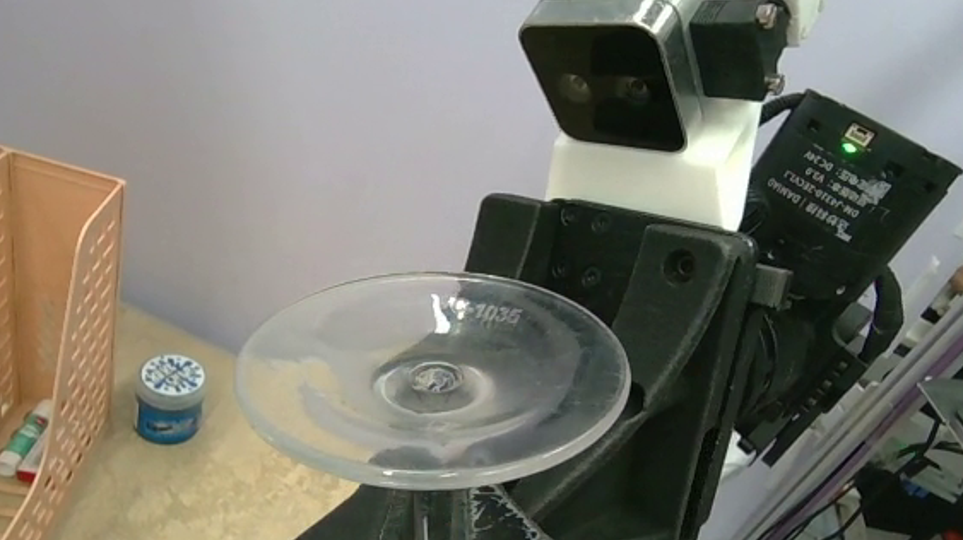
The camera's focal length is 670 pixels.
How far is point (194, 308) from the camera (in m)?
0.823
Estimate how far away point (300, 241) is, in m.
0.744
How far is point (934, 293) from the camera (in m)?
0.618
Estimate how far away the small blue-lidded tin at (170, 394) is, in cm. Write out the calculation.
True size ~ 9.0 cm
Edges: (170, 354), (170, 443)
Apparent size = 443 - 354 = 89 px
Distance = focal length * true size / apparent size = 670 * 9.0 / 89 = 67.8 cm
